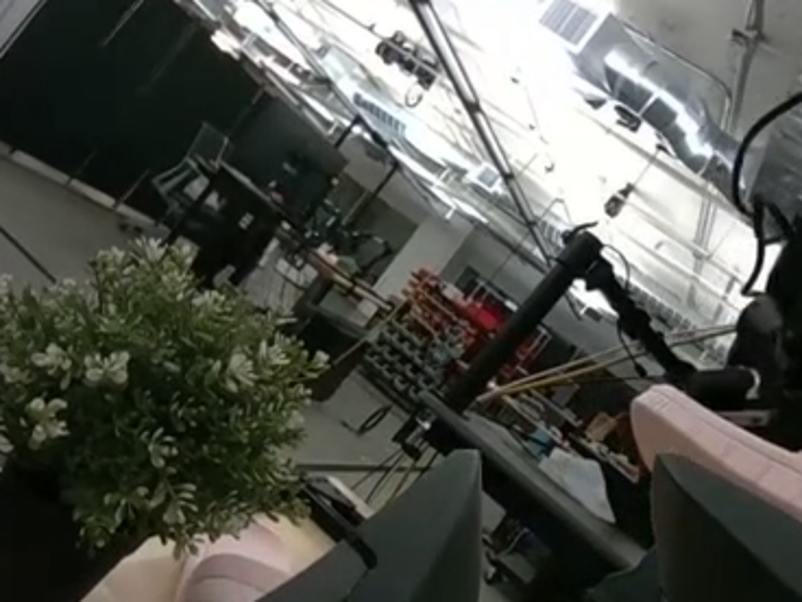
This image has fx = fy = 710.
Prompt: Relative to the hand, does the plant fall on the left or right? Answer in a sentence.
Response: Compared with the jaws, the plant is off to the left.

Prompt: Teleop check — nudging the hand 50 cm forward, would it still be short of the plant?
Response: no

